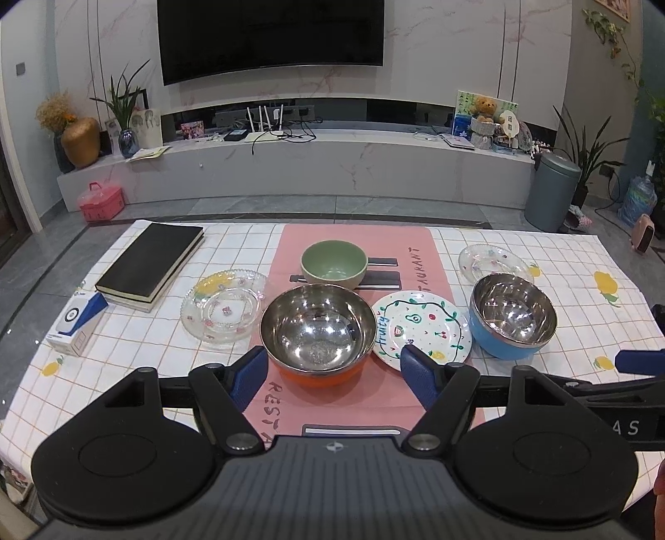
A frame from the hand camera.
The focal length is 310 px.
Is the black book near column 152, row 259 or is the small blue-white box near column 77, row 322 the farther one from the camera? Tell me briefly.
The black book sits farther back.
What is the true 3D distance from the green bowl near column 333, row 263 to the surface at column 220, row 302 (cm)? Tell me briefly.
Around 18.2 cm.
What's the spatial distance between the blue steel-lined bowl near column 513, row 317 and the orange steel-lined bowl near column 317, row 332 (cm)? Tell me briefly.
They're about 26.3 cm apart.
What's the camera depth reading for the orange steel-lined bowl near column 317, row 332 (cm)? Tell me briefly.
Roughly 36.0 cm.
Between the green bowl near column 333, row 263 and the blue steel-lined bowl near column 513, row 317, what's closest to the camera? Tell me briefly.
Should be the blue steel-lined bowl.
